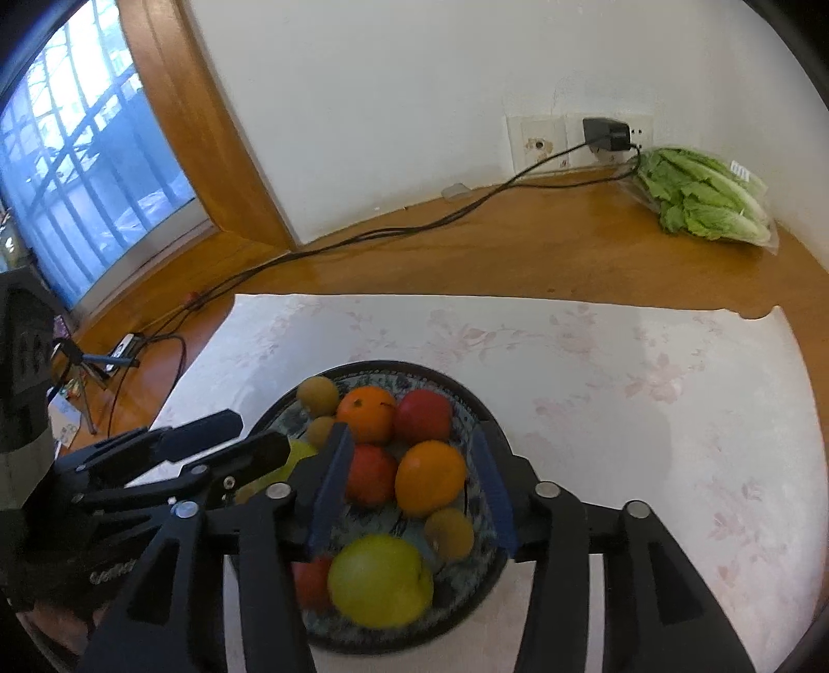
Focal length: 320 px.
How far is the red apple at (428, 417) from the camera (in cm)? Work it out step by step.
True size ≈ 2.9 cm
Endpoints: (395, 416), (452, 418)
Size in the image = √((452 − 395)² + (418 − 416)²) = 57 px
Distance = focal length × true size / size in the image = 320 × 2.9 / 57 = 16.3 cm
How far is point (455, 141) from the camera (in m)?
0.356
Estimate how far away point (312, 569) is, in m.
0.115
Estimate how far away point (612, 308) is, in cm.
20.6
